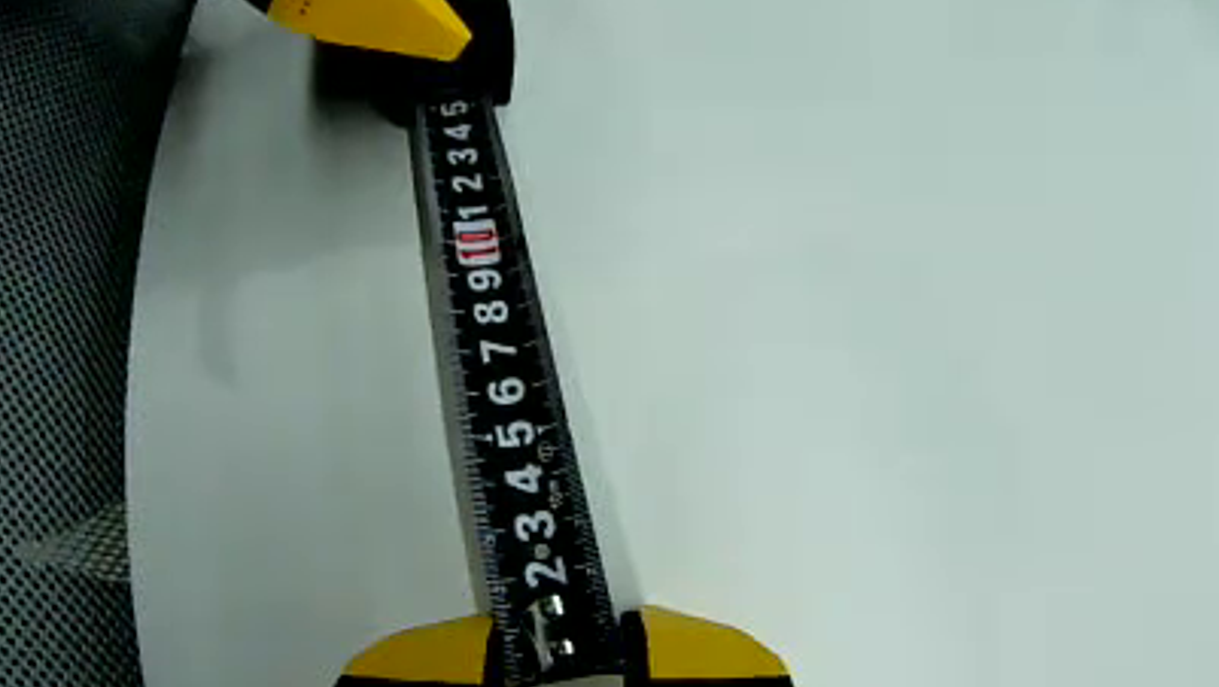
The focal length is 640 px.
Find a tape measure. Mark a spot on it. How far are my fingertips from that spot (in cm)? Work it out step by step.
Where the fingertips would meet: at (585, 586), depth ≈ 12.5 cm
Tape measure: at (521, 493), depth ≈ 11.7 cm
Forward = object depth - fingertip depth = 11.7 - 12.5 = -0.8 cm
Right of the fingertips ≈ -1.2 cm
Down from the fingertips ≈ -2.4 cm
Distance = √(forward² + right² + down²) = √((-0.8)² + (-1.2)² + (-2.4)²) = 2.8 cm
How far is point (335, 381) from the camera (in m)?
0.156
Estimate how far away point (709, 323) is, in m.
0.157
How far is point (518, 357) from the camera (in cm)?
13.5
